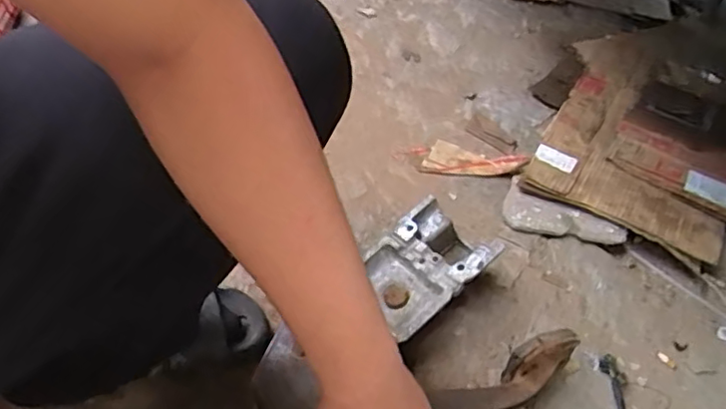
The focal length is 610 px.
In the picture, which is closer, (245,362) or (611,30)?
(245,362)

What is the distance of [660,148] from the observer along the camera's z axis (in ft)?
3.265

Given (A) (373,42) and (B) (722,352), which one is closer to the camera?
(B) (722,352)

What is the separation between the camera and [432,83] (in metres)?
1.167

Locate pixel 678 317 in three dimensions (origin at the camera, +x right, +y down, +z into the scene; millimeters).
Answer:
(431, 155, 831)

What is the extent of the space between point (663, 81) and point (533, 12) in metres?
0.345

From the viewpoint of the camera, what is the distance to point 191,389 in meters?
0.709

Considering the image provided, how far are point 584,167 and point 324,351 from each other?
692 mm

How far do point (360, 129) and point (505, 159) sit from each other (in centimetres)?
25.9

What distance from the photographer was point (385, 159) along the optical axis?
1.033 metres

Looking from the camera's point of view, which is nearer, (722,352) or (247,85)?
(247,85)

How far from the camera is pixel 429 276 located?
2.582 feet

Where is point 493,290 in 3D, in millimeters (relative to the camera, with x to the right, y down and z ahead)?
(181, 120, 847)

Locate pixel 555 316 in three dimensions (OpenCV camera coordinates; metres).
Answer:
(0.263, 0.153, 0.830)

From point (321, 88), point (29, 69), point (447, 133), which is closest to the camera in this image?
point (29, 69)

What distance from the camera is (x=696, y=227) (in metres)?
0.869

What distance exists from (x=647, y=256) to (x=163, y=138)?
76.7cm

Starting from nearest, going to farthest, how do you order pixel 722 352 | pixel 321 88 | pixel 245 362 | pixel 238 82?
pixel 238 82 → pixel 321 88 → pixel 245 362 → pixel 722 352

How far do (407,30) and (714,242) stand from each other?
2.366 feet

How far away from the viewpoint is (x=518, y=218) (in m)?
0.929

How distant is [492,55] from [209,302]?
2.628ft

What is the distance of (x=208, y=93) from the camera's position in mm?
320

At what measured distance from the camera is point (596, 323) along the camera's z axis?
2.681 ft
